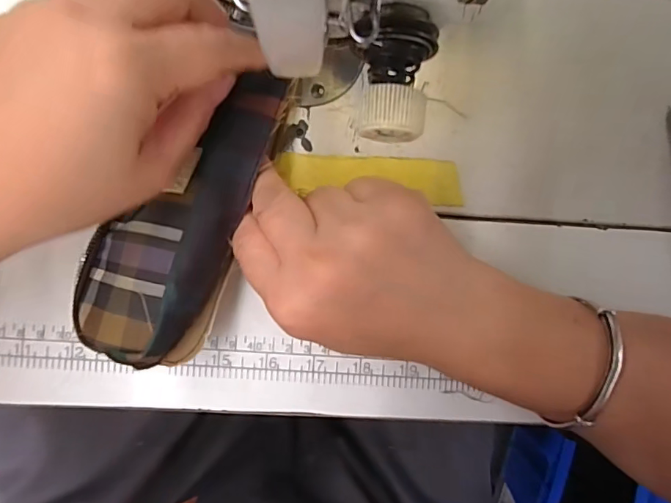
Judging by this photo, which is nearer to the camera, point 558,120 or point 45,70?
point 45,70

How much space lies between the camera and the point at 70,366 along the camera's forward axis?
0.262 metres

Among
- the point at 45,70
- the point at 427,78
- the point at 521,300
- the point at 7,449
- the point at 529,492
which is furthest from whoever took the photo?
the point at 529,492

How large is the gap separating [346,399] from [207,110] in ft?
0.555

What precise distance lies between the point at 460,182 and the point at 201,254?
0.464ft

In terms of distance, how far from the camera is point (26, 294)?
25.6cm

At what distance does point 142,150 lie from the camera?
0.636 ft

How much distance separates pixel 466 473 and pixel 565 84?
0.341 meters

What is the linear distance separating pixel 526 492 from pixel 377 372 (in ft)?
2.159

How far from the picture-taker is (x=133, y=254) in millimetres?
226

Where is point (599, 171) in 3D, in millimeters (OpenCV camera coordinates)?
(145, -44, 259)

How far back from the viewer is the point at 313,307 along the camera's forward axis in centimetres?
18.7

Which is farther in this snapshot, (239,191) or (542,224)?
(542,224)

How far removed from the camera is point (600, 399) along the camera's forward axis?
208 millimetres

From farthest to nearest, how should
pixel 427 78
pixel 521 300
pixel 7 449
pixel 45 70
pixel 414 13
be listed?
pixel 7 449, pixel 427 78, pixel 521 300, pixel 45 70, pixel 414 13

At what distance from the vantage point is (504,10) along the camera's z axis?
261mm

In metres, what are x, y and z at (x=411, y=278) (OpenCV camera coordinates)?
(0.031, 0.011, 0.196)

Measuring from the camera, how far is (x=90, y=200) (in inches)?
7.44

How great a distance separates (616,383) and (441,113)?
0.158m

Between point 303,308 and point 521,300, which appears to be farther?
point 521,300

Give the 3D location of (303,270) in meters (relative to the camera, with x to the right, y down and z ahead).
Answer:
(-0.012, 0.007, 0.186)

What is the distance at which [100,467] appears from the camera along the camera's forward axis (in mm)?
403

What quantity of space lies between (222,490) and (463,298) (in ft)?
0.894
